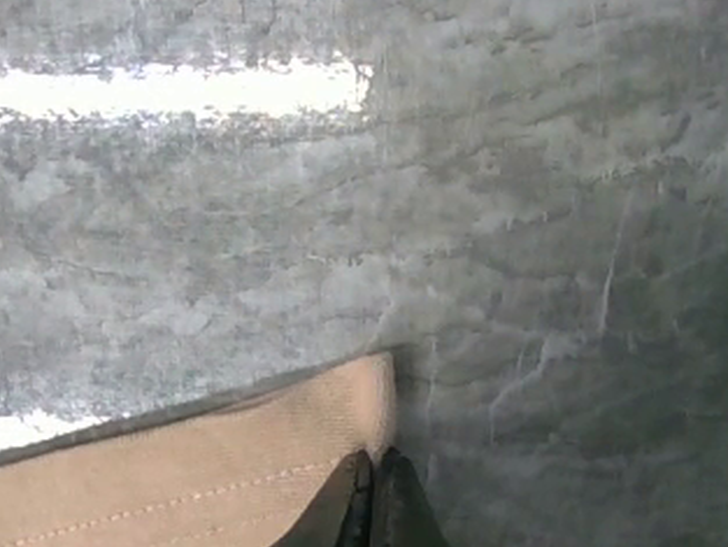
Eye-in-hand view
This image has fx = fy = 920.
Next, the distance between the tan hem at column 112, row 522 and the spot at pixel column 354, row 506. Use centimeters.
6.3 centimeters
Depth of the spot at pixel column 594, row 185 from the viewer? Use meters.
0.134 meters
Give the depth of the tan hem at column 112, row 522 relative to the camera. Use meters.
0.162 meters
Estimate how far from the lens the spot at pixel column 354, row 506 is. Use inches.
4.6 inches
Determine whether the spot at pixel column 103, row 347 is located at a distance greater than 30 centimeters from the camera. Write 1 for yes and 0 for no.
0
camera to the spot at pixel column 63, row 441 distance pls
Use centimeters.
16.0 centimeters
